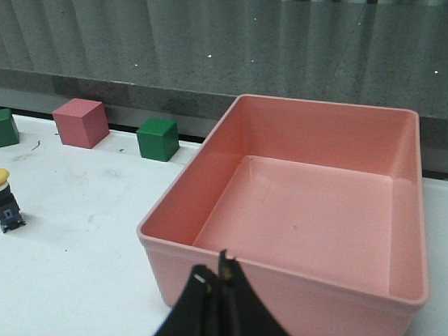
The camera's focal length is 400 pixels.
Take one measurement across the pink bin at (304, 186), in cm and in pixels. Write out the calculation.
True span ~ 23.9 cm
Opposite edges: (180, 174), (425, 248)
Span in pixels = sqrt((425 - 180)**2 + (248 - 174)**2) = 256 px
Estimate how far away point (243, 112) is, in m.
0.587
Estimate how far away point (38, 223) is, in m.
0.537
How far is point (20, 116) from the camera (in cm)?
79.4
